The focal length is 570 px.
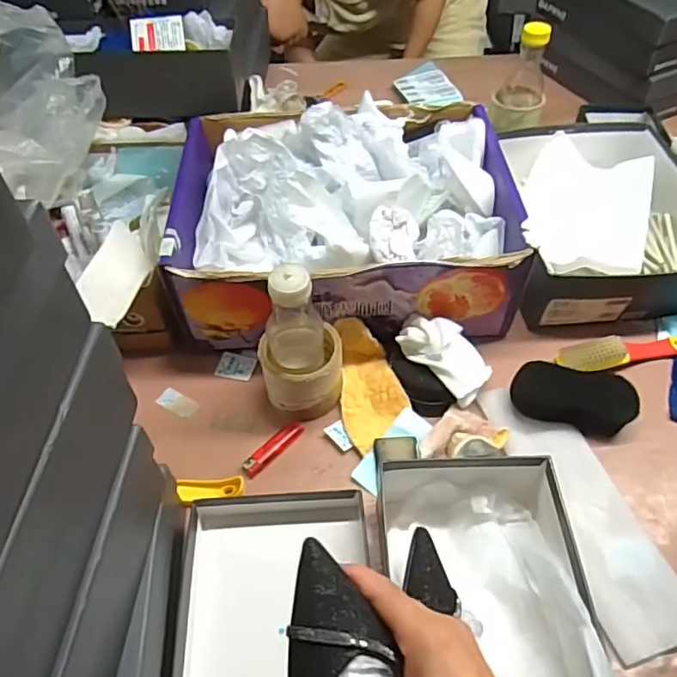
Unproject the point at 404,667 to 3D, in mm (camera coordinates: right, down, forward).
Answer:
(37, 183, 316)

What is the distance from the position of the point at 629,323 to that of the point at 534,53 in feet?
1.446

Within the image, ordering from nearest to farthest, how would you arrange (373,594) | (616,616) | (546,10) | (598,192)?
(373,594), (616,616), (598,192), (546,10)

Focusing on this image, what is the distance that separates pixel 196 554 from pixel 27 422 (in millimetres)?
284

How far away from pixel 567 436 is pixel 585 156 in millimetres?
487

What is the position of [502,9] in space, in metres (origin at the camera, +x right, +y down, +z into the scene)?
(0.696, -1.401, 2.412)

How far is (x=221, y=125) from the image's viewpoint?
0.785 meters

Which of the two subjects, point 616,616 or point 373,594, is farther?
point 616,616

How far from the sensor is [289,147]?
0.761 meters

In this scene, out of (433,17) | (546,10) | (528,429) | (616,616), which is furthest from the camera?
(433,17)

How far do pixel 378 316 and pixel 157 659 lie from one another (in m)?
0.400

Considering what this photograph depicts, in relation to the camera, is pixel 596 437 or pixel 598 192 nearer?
pixel 596 437

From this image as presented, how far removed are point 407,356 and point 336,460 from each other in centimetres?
14.3

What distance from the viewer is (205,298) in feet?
2.060

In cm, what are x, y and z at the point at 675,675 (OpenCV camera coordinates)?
(28.3, 28.3, 47.6)

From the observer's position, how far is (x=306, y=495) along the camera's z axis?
0.549m

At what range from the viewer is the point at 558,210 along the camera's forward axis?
81.4cm

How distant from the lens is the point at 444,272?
0.611 metres

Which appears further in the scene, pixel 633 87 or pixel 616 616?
pixel 633 87

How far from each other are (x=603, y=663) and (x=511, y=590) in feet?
0.402

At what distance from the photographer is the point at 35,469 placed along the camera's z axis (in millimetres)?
306

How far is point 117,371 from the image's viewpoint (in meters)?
0.402

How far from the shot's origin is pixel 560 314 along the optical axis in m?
0.688
